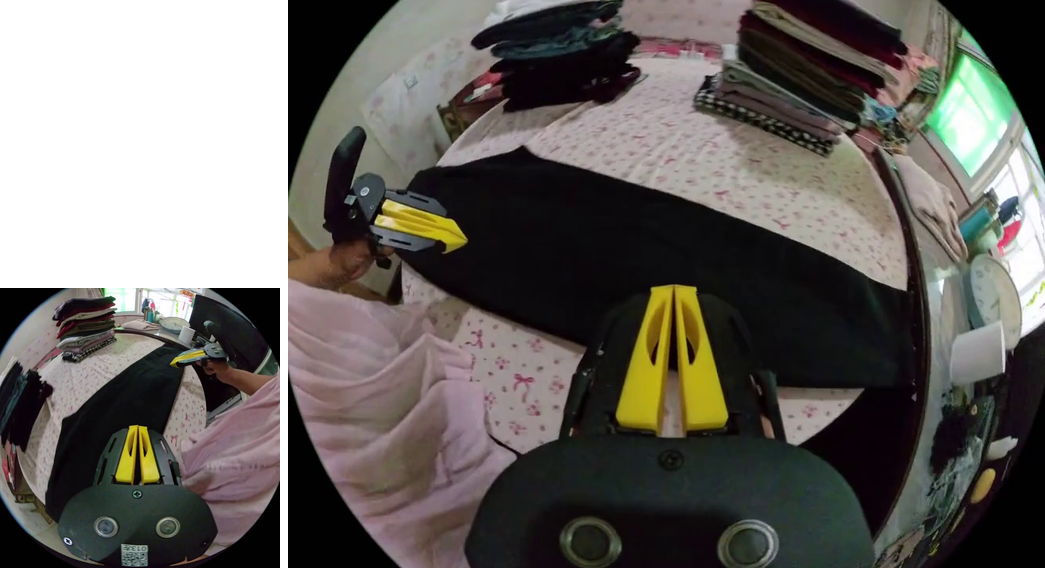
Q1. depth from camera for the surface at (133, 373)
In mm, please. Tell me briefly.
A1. 358 mm from the camera.

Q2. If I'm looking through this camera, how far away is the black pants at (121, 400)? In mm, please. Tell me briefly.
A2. It's roughly 310 mm from the lens.

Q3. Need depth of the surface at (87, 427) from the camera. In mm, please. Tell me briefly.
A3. 266 mm from the camera.

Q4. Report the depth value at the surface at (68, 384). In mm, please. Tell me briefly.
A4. It's 365 mm away.

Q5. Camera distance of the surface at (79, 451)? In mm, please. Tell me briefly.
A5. About 241 mm from the camera.

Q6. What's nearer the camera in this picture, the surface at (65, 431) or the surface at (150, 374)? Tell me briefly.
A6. Closer: the surface at (65, 431)

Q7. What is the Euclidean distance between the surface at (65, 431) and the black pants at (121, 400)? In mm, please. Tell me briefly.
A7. Somewhere around 247 mm.

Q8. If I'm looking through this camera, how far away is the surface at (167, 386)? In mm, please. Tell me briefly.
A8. 346 mm or so.

